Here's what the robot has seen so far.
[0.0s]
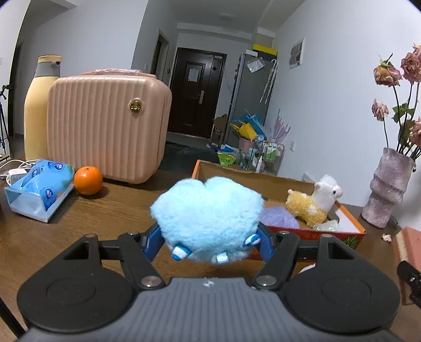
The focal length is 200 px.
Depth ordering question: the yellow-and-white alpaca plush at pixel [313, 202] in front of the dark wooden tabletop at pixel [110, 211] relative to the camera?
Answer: Nope
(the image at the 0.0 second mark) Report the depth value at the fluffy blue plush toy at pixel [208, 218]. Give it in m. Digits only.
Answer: 0.12
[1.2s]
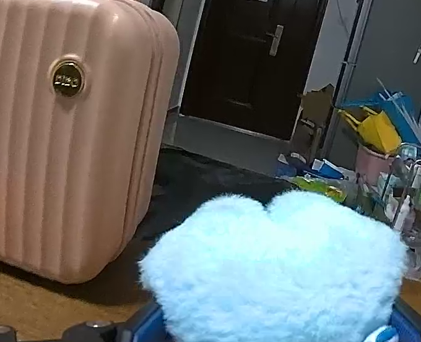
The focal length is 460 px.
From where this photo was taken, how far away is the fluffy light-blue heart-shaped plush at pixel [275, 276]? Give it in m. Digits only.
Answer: 0.13
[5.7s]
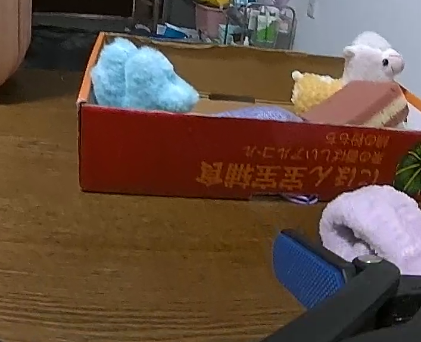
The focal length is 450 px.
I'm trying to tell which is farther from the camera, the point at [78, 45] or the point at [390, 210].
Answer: point at [78, 45]
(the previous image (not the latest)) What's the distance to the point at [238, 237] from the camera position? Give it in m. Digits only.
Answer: 0.14
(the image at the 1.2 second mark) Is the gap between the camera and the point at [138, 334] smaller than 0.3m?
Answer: Yep
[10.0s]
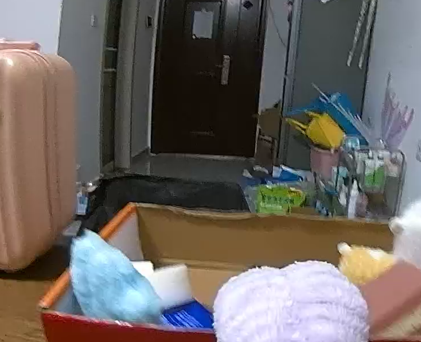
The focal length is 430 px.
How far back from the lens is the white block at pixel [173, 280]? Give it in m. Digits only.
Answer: 0.33
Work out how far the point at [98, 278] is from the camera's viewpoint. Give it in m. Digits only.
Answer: 0.25
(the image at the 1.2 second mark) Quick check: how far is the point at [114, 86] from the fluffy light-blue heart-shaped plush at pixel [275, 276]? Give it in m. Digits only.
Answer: 0.22
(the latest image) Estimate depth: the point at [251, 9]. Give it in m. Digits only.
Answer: 4.44
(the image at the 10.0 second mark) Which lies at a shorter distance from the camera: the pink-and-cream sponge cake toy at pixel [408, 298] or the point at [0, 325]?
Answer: pink-and-cream sponge cake toy at pixel [408, 298]
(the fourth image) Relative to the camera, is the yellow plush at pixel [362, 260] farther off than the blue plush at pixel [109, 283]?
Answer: Yep
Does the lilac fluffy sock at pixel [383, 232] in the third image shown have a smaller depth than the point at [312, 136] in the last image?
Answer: Yep
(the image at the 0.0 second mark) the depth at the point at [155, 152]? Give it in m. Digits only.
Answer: 0.41
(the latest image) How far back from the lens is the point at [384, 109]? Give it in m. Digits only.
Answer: 2.24
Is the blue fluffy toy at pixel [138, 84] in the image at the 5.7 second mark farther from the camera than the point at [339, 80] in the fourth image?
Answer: Nope
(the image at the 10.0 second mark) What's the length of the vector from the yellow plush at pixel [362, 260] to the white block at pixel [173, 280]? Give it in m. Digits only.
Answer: 0.18
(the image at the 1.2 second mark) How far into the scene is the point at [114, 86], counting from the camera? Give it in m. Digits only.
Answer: 0.31
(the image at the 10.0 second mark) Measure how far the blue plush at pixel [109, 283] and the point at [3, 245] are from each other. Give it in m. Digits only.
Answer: 0.23
